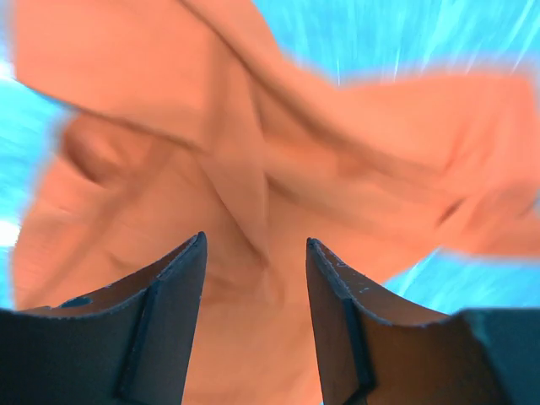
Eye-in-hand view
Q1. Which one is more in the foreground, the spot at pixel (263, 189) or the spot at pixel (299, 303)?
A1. spot at pixel (263, 189)

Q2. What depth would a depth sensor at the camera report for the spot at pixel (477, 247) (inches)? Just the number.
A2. 13.4

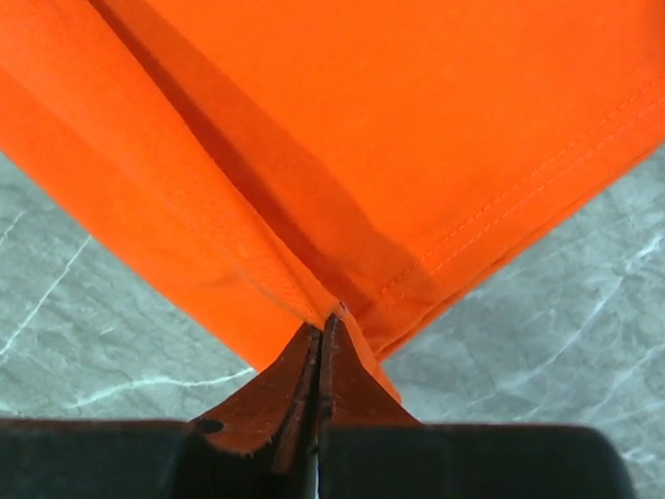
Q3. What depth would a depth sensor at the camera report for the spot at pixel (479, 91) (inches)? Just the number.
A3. 6.5

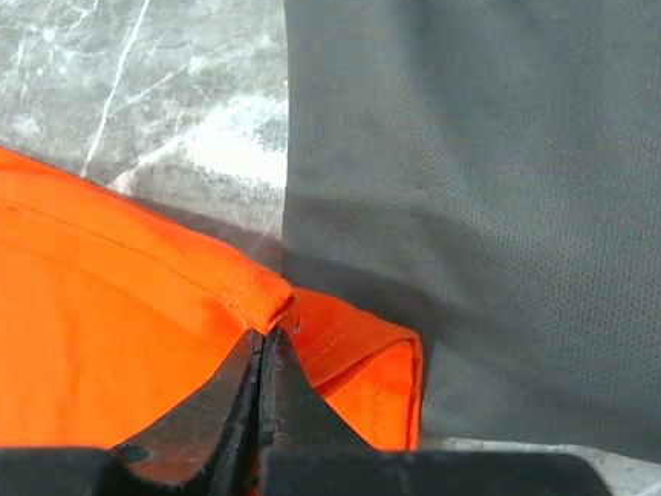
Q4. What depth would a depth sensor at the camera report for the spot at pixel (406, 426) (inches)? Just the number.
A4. 7.8

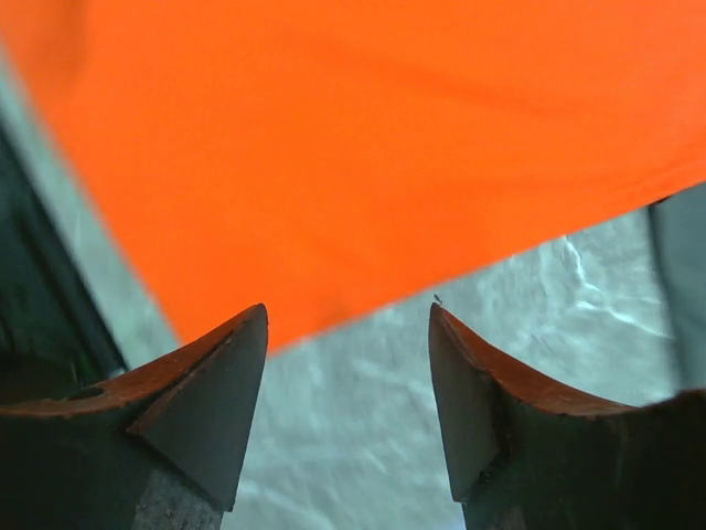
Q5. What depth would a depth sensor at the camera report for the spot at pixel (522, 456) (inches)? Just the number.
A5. 2.4

